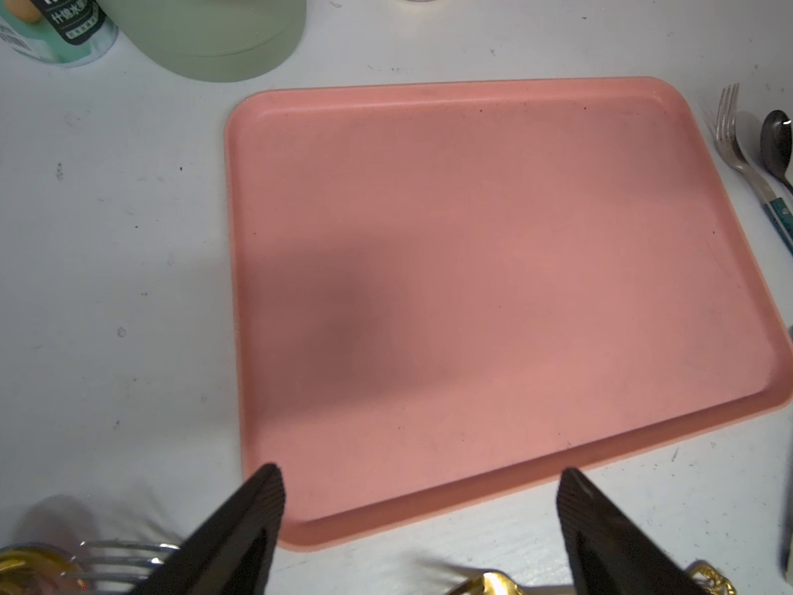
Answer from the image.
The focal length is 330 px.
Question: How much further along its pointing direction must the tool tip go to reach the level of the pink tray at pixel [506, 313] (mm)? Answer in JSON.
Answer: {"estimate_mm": 137}

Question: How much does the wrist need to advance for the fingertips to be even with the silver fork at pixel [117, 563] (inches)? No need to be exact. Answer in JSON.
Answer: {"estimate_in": 1}

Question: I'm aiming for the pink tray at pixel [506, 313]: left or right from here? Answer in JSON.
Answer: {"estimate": "right"}

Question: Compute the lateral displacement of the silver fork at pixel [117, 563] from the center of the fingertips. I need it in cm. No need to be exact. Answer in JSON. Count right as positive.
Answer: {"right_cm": -15}

